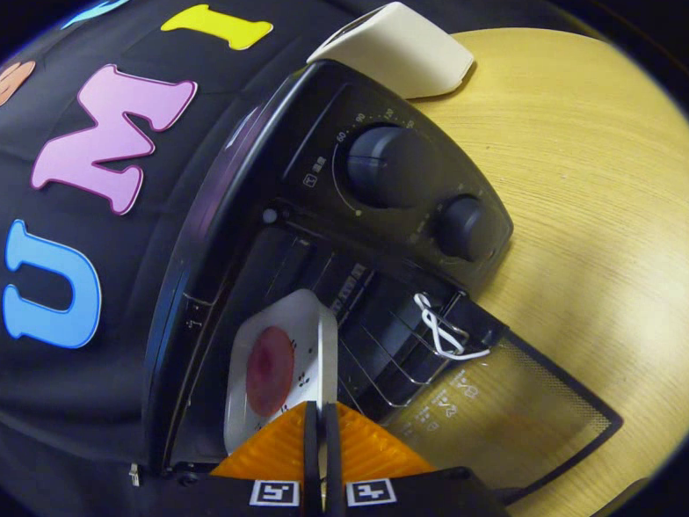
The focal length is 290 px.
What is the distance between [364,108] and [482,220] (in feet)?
0.276

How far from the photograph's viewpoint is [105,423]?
0.459 m

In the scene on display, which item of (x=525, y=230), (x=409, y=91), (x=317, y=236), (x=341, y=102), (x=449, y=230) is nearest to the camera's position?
(x=341, y=102)

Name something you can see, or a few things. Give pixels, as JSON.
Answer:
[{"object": "wire rack", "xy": [397, 346]}, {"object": "white plate", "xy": [292, 346]}, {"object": "white tie", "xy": [444, 328]}, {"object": "toaster oven", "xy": [281, 250]}, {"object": "pale wooden table", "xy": [598, 222]}]

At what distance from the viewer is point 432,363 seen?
0.547ft

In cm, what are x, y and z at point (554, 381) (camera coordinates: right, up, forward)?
(14.0, -8.5, 13.4)

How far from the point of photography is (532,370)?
150mm

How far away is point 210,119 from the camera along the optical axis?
1.746ft

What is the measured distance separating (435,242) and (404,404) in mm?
130

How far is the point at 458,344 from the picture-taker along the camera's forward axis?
150mm

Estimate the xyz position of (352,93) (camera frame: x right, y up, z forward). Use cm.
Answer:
(0.4, 7.1, 9.1)

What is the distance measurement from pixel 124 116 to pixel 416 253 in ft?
2.317

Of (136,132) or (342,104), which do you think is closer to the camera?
(342,104)

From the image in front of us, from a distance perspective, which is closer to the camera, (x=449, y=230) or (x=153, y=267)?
(x=449, y=230)

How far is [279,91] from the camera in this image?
0.089 m

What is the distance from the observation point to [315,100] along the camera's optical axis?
88 mm

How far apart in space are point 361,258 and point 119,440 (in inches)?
35.77

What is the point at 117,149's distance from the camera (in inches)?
17.56
